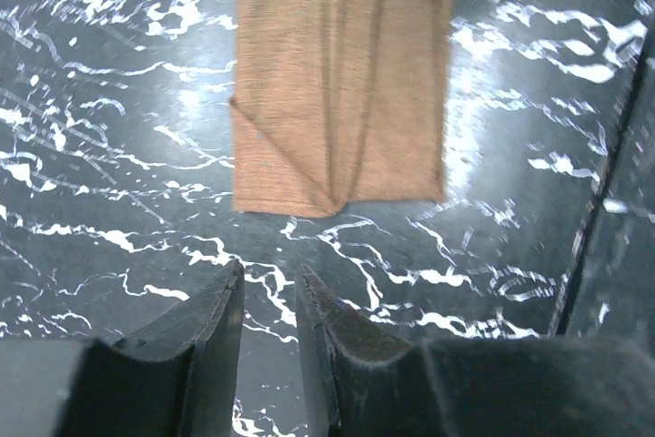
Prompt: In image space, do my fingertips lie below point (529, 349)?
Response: No.

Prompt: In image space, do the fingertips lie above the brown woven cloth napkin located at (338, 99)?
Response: No.

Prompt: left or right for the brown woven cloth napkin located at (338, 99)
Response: Looks like right.

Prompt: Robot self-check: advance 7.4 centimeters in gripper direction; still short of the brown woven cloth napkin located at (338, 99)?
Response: yes

